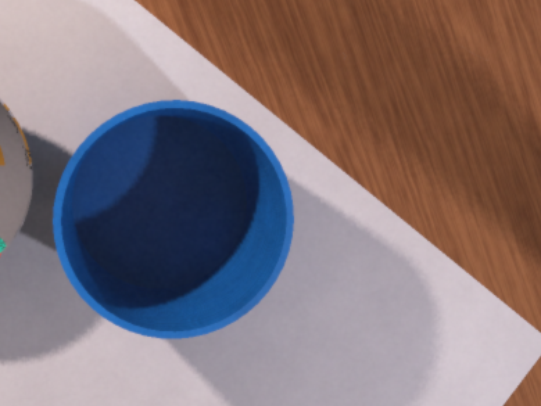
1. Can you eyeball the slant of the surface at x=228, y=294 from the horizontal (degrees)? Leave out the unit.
88
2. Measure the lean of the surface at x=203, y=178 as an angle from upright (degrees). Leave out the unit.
90
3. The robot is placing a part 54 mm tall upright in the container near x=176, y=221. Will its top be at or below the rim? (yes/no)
Yes
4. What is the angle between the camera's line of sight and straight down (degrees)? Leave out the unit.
14
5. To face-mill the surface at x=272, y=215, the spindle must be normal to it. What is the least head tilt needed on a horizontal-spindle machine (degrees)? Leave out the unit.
2
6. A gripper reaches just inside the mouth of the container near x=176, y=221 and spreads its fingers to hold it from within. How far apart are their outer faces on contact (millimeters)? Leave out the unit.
109
